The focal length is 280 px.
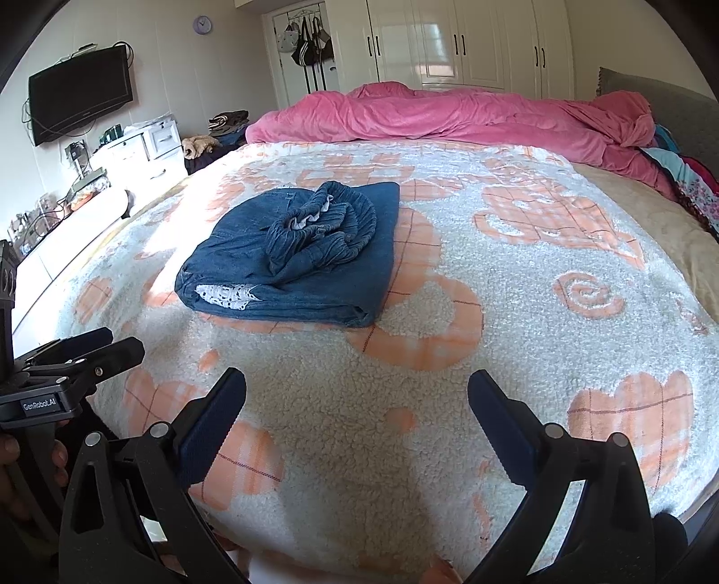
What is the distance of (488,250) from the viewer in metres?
0.248

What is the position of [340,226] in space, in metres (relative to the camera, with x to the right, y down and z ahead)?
(-0.016, -0.064, 0.251)

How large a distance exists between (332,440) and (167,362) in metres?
0.159

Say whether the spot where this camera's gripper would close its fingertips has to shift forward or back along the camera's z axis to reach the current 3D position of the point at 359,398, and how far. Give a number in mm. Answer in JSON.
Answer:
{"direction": "forward", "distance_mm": 22}

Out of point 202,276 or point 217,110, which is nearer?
point 202,276

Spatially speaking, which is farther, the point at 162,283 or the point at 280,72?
the point at 280,72

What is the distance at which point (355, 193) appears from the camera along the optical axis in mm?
259

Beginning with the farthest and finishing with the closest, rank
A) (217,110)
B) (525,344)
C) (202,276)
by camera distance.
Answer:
1. (217,110)
2. (202,276)
3. (525,344)

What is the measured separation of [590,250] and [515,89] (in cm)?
272.0

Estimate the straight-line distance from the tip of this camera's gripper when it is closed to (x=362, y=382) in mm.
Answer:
33

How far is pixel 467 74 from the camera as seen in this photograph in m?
1.792

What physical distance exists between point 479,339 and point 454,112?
769 mm

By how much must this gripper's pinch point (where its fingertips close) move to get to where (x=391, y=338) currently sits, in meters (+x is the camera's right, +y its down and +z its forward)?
(0.021, -0.008, 0.052)

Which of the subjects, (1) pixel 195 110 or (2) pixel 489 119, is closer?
(2) pixel 489 119

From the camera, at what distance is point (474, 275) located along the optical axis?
22.0cm

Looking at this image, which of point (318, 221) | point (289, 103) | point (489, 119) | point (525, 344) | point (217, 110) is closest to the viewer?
point (525, 344)

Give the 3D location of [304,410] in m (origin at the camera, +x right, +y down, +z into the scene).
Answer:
(-0.031, 0.067, 0.149)

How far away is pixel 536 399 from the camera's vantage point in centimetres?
12.8

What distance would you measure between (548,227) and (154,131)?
6.076 feet

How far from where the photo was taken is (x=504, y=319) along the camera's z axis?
178 millimetres

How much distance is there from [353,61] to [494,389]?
2909mm

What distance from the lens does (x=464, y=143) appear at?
0.625 m

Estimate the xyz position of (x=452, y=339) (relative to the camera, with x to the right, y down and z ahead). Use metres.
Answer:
(0.063, 0.029, 0.173)

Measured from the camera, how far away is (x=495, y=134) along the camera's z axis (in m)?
0.608

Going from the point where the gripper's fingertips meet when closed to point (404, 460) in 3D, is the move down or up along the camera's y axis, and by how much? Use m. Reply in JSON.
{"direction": "down", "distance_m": 0.048}

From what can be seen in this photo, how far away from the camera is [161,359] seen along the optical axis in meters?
0.192

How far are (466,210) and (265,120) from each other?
2.920 feet
